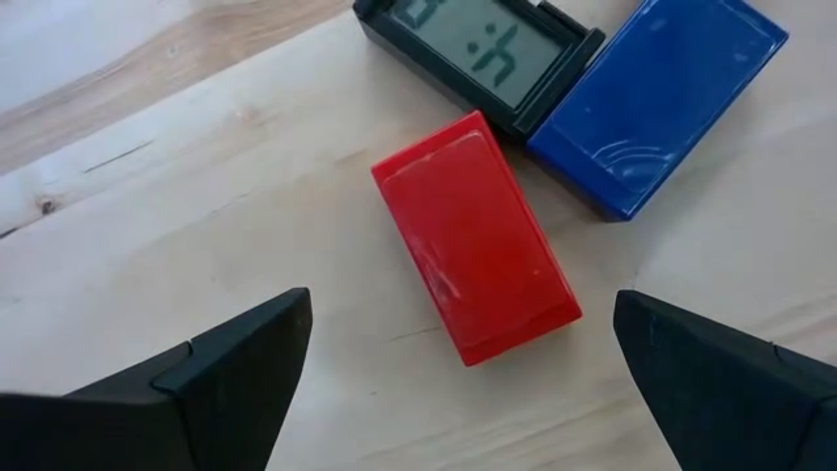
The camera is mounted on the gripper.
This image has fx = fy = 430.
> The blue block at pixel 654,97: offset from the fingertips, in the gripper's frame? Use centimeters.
right by 4.9 centimeters, then up by 5.3 centimeters, then forward by 1.5 centimeters
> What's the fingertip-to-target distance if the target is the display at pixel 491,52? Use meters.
0.070 meters
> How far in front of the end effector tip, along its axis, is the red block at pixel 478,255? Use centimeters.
0.6 centimeters
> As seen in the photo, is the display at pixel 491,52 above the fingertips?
yes
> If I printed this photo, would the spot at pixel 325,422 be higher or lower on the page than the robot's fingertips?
lower
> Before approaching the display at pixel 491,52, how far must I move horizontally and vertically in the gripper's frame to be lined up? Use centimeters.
right by 0.9 centimeters, then up by 6.4 centimeters
